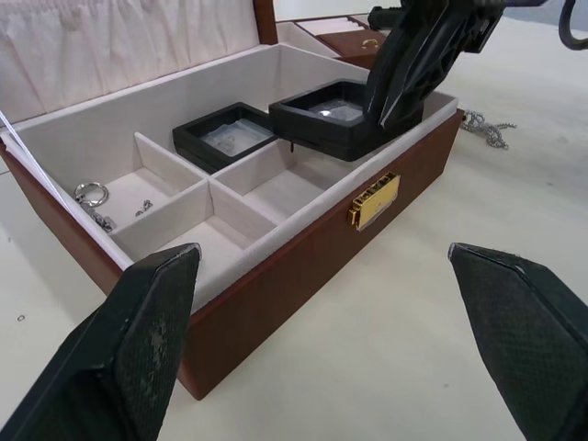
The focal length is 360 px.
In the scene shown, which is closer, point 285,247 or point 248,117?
point 285,247

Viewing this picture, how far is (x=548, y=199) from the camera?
242 mm

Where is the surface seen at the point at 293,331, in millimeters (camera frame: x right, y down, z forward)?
(-1, 52, 170)

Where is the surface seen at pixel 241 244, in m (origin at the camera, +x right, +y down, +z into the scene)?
(-0.030, 0.014, 0.201)

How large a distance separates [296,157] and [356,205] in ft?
0.344

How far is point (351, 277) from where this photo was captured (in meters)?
0.193

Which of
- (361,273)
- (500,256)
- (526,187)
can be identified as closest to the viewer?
(500,256)

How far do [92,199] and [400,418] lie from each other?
0.212m

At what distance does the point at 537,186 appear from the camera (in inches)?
10.00

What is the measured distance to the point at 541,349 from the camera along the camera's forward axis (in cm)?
6.5

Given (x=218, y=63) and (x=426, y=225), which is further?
(x=218, y=63)

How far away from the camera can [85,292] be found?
0.181m

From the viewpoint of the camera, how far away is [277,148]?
0.249m

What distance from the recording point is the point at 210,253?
199mm

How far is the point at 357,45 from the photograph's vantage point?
0.408m

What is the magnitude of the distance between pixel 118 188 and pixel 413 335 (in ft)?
0.661

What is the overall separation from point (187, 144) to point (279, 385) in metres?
0.178

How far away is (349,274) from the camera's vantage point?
0.195 metres

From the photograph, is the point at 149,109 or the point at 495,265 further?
the point at 149,109

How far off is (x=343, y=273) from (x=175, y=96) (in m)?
0.180

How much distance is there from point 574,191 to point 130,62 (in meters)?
0.325

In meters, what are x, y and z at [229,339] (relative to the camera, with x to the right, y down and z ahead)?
(-0.026, 0.048, 0.145)

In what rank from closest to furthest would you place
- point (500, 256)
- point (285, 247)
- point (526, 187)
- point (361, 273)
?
point (500, 256) → point (285, 247) → point (361, 273) → point (526, 187)
